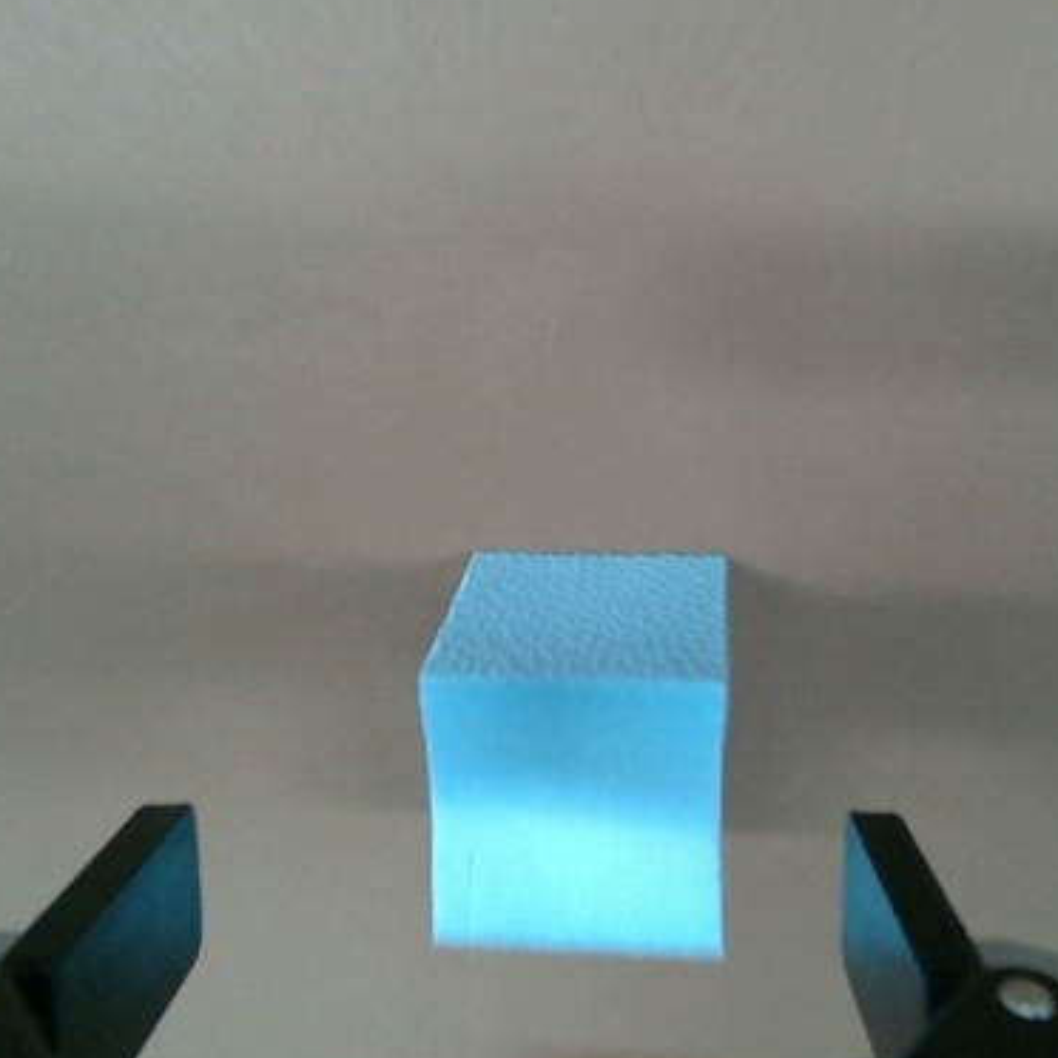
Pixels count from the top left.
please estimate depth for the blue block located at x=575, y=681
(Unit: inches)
about 8.0 inches

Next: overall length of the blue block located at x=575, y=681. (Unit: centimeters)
about 8.2 centimeters

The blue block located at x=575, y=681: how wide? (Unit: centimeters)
about 5.5 centimeters

